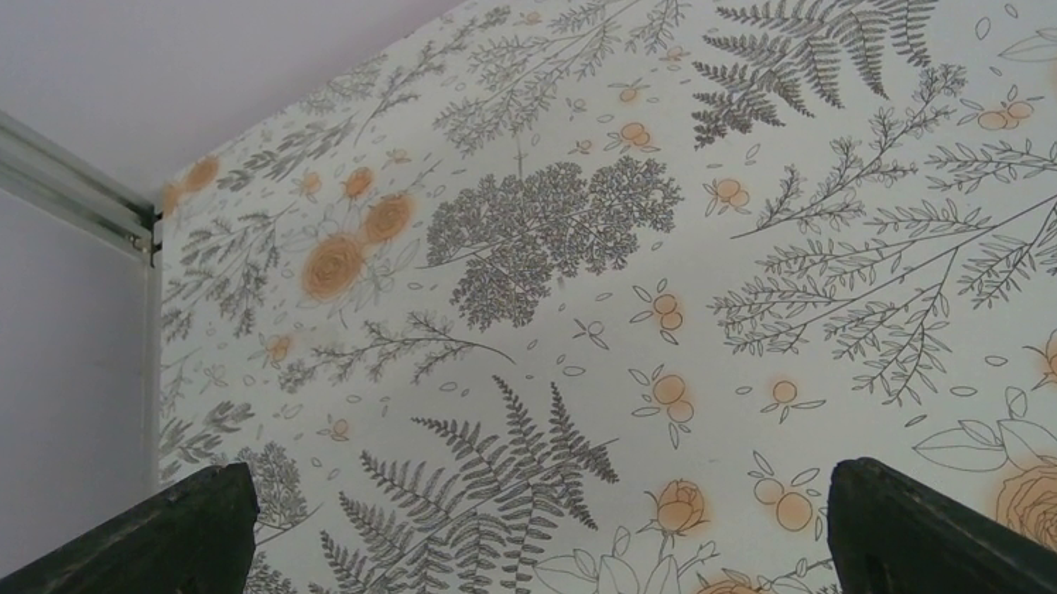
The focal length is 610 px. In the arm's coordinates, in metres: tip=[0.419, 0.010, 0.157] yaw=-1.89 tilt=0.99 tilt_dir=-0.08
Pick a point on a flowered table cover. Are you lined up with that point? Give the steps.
Flowered table cover: at (667, 245)
Going straight down, the gripper lands at: (682, 563)
Offset right in the picture ≈ 0.010 m (measured parallel to the ground, though from here the point appears left of the landing spot)
Offset up in the picture ≈ 0.129 m
Picture right, in the arm's axes = (cos(yaw), sin(yaw)) = (cos(-1.89), sin(-1.89)) = (-0.314, -0.949)
Picture up, in the arm's axes = (-sin(yaw), cos(yaw)) = (0.949, -0.314)
Move = offset right × picture right + offset up × picture up = 0.010 × (-0.314, -0.949) + 0.129 × (0.949, -0.314) = (0.119, -0.050) m
Goal = tip + move = (0.419, 0.010) + (0.119, -0.050) = (0.538, -0.040) m
Distance to move = √(0.119² + (-0.050)²) = 0.129 m
Lined up (within 0.02 m)? 0.129 ≥ 0.02, so no
